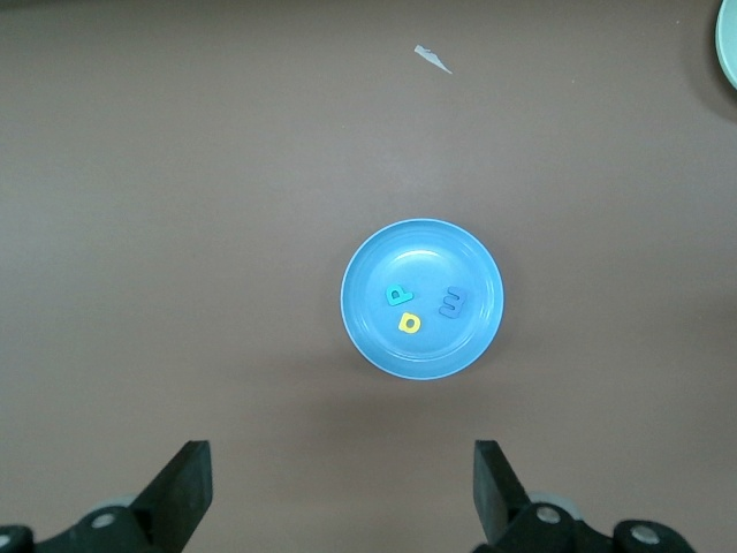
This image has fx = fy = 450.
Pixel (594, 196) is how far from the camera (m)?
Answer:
0.549m
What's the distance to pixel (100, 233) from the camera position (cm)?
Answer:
57.5cm
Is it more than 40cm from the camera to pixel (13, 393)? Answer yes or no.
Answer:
yes
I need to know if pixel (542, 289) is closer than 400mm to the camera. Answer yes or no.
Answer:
no
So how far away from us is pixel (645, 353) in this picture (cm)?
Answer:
55.9cm
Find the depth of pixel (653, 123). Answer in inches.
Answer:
21.3in
